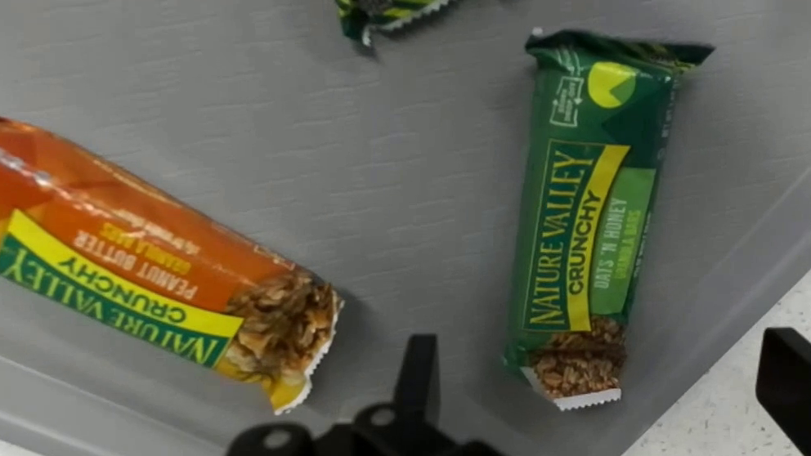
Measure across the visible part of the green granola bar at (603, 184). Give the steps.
Physical span: about 13.2 cm
Opposite edges: (579, 406), (620, 40)
Span in the image = sqrt((620 - 579)^2 + (406 - 40)^2) = 368 px
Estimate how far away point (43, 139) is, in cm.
16.9
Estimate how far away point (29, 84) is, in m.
0.173
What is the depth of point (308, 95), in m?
0.184
